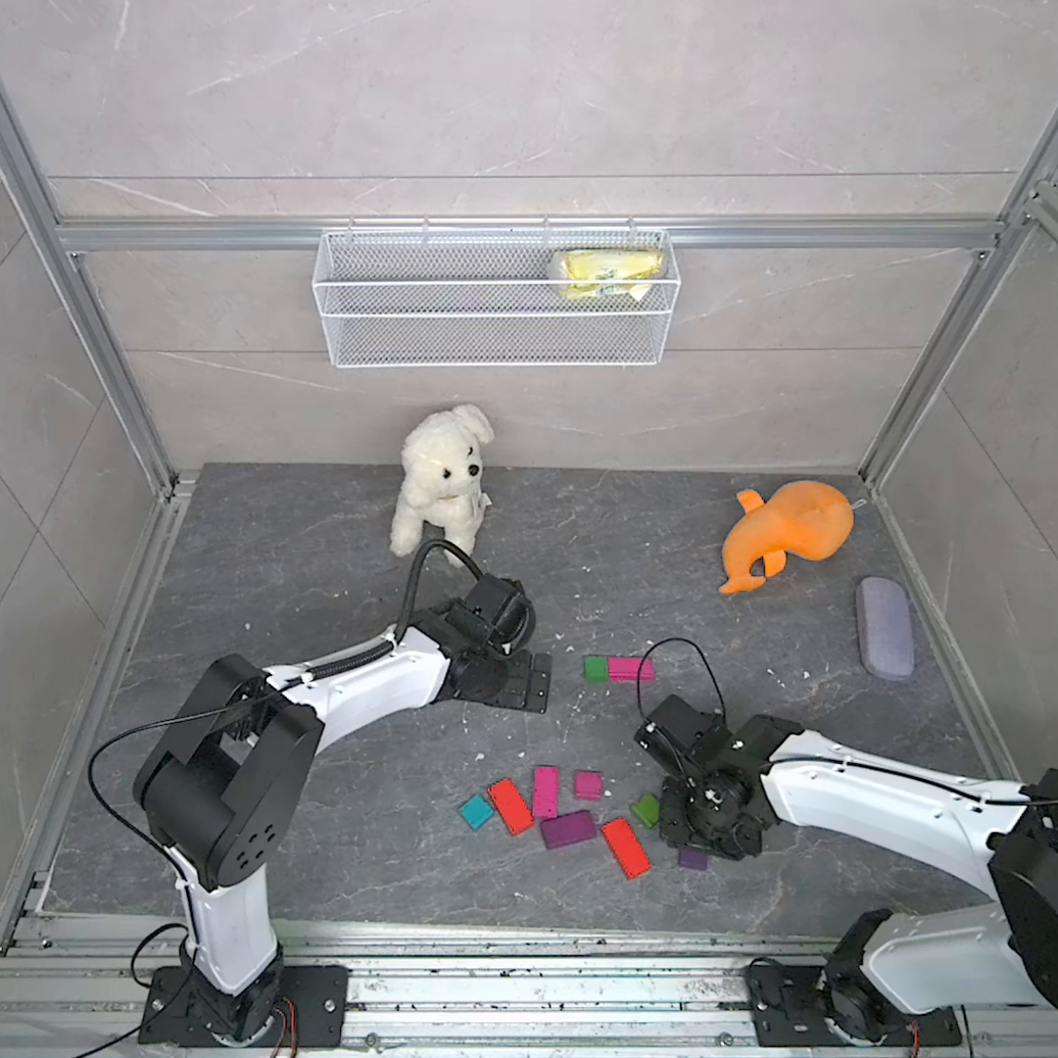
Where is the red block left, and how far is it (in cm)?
(517, 815), 87.4 cm
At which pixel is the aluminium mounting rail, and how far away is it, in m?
(438, 1022), 0.743 m
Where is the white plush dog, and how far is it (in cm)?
(441, 451), 98.2 cm
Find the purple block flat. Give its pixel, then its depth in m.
(575, 824), 0.867 m
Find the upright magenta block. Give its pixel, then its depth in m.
(544, 778), 0.902 m
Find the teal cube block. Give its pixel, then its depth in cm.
(476, 813), 86.9 cm
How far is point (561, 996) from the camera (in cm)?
76.4
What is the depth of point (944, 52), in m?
0.80
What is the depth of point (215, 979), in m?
0.62
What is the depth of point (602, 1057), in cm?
72.7
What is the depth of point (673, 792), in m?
0.79
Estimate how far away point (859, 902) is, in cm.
82.0
